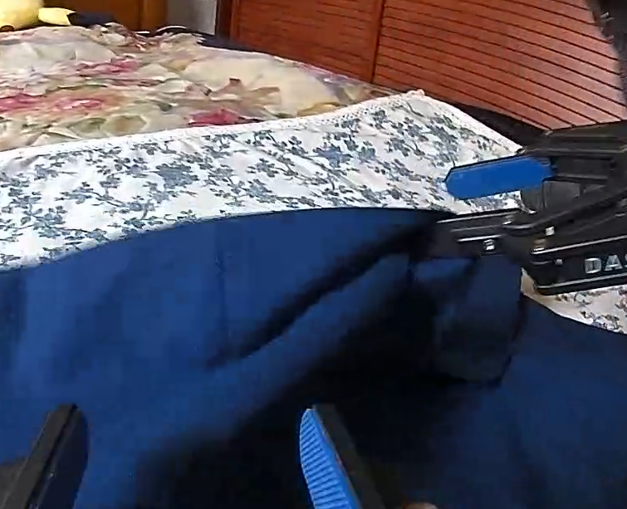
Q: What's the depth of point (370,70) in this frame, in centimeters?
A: 123.6 cm
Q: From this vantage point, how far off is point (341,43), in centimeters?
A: 128.7 cm
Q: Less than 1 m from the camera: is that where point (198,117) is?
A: yes
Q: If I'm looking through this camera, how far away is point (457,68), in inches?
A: 41.0 in
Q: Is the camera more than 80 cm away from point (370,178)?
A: no
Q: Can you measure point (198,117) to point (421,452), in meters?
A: 0.674 m
